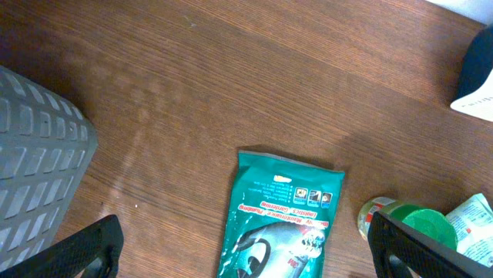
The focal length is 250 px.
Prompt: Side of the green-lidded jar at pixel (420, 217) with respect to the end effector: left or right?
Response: right

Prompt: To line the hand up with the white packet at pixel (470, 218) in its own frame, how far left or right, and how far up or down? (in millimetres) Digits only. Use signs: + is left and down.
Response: [-286, 159]

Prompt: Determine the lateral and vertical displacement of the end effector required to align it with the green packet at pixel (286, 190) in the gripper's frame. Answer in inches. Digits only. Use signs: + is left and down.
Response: [-2.0, 4.8]

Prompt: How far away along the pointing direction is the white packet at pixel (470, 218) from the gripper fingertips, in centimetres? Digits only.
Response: 17.0

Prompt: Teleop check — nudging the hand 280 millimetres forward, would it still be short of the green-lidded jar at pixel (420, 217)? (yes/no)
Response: no

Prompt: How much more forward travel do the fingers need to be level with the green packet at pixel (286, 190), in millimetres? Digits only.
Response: 183

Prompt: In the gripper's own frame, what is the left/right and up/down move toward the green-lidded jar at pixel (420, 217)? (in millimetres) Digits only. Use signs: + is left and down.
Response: [-181, 115]

